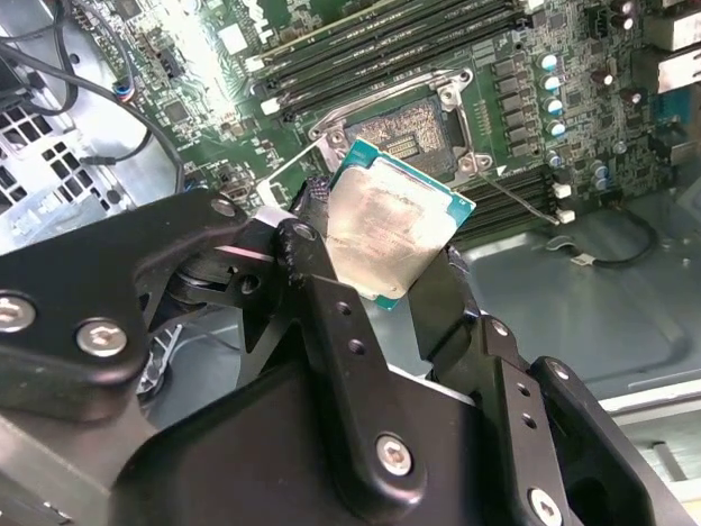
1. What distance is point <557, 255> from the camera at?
around 29.5 centimetres
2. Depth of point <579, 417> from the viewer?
around 9.9 centimetres
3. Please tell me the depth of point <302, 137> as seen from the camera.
around 28.0 centimetres
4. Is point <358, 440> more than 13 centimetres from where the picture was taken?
no
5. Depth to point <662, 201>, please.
around 28.6 centimetres
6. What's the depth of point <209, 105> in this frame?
around 26.9 centimetres
